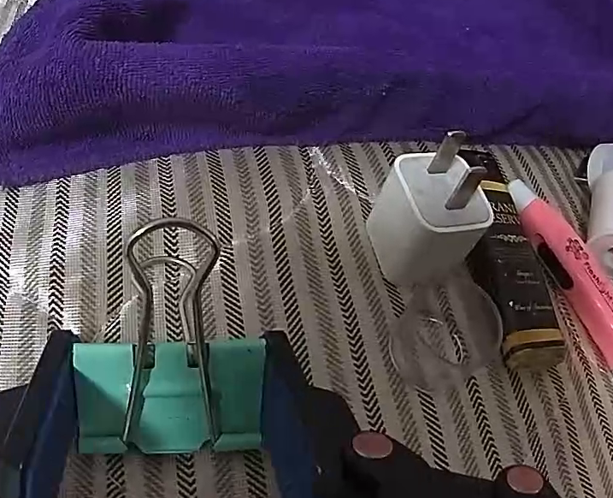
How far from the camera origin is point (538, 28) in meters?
0.28

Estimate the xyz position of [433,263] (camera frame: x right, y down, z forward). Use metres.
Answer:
(0.037, 0.004, 0.148)

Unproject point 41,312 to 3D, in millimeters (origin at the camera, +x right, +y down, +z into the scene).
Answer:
(-67, 17, 121)

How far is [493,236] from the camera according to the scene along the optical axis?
161 mm

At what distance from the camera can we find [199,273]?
136 mm

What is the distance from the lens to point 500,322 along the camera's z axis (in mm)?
149

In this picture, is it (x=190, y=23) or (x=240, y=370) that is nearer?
(x=240, y=370)

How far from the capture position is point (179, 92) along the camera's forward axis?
5.42 inches

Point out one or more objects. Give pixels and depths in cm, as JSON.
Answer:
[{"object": "white charger", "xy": [428, 219], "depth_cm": 13.5}, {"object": "purple towel", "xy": [304, 48], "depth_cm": 14.8}, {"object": "teal binder clip", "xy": [167, 399], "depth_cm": 10.5}]

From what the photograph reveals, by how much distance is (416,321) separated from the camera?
0.15m

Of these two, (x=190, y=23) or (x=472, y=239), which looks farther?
(x=190, y=23)

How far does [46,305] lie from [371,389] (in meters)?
0.09

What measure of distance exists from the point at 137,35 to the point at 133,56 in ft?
0.13

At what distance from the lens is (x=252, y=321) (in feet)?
0.44

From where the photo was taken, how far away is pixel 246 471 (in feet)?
0.37

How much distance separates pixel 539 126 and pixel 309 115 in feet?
0.33

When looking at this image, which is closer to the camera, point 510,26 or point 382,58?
point 382,58

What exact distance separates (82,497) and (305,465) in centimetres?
5.6
